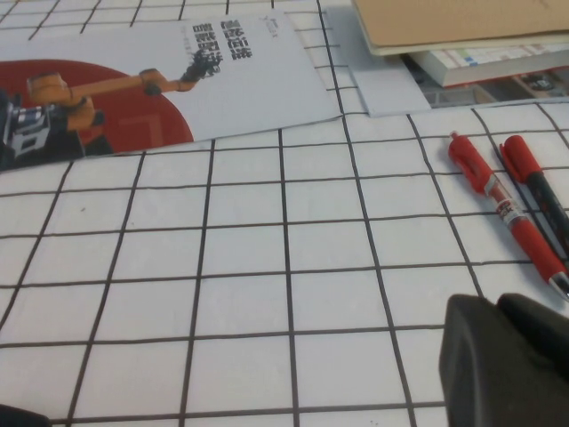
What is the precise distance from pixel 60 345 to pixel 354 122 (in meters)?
0.253

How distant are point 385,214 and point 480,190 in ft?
0.206

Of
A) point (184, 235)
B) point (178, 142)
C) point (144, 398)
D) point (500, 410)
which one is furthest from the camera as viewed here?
point (178, 142)

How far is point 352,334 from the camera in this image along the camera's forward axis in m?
0.262

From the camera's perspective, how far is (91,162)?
1.252 feet

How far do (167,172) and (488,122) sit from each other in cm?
23.3

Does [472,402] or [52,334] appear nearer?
[472,402]

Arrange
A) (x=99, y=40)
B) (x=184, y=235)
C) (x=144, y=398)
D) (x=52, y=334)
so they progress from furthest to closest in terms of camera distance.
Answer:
(x=99, y=40) > (x=184, y=235) > (x=52, y=334) > (x=144, y=398)

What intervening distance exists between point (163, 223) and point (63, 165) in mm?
102

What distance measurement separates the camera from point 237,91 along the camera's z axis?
0.447 m

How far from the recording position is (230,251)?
0.309 meters

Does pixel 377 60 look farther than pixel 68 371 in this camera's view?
Yes

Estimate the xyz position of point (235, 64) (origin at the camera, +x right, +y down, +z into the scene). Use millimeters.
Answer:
(-45, -137, 483)

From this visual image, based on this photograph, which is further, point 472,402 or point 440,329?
point 440,329

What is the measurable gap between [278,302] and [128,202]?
0.130m

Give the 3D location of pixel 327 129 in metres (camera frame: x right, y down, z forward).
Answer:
(0.031, -0.066, 0.401)

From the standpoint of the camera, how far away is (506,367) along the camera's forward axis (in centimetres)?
8.0

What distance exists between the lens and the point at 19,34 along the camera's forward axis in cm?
55.8

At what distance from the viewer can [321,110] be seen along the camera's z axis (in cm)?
42.1

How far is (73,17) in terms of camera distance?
58.8cm

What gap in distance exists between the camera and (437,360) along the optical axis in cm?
24.9

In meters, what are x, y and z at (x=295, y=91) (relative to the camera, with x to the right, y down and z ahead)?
(0.008, -0.105, 0.444)

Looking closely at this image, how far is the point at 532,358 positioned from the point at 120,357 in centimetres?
21.4
